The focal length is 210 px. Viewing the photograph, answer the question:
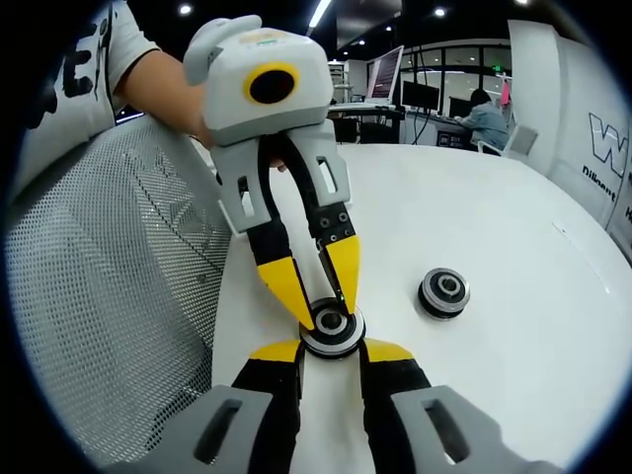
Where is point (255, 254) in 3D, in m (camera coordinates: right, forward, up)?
(-0.039, 0.112, -0.007)

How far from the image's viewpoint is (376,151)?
0.480 m

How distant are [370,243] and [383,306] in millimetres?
75

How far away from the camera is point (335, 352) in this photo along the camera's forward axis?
0.111 meters

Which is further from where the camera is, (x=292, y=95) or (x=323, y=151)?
(x=323, y=151)

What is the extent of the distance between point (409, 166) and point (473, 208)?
18.2 cm

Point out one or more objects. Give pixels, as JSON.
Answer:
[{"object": "black rubber ring", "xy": [332, 347]}]

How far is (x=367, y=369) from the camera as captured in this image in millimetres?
71

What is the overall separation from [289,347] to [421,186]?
1.056 feet

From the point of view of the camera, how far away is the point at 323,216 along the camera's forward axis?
0.122m

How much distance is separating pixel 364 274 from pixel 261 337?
100 millimetres

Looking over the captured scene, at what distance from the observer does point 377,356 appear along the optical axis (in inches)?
3.16

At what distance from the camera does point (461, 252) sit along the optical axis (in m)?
0.190

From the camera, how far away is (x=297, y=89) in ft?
0.265

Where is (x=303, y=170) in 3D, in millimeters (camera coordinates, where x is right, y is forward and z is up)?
(-14, 124, 45)

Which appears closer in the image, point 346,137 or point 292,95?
point 292,95

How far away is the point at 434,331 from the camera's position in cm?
12.8

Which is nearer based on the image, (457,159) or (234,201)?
(234,201)
